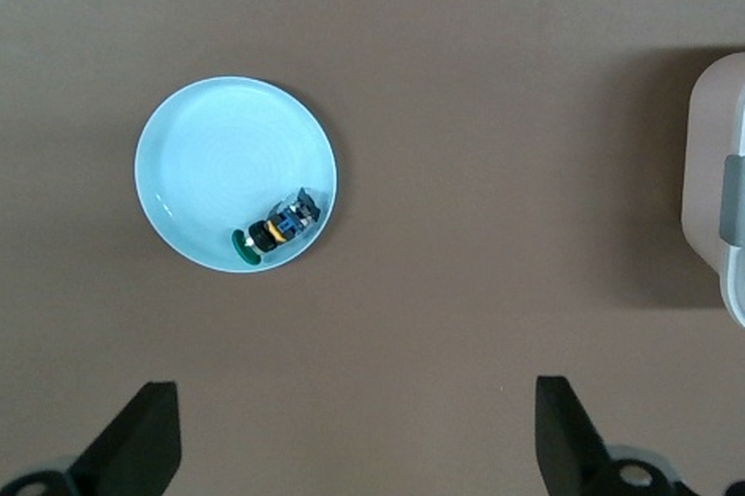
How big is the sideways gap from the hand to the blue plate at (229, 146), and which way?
It's 147 mm to the left.
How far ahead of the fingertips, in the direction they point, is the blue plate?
That'd be 400 mm.
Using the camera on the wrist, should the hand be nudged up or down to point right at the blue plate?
Move the hand up.
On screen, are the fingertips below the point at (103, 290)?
Yes.
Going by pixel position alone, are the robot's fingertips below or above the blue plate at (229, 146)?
In the shot, the robot's fingertips are below the blue plate at (229, 146).
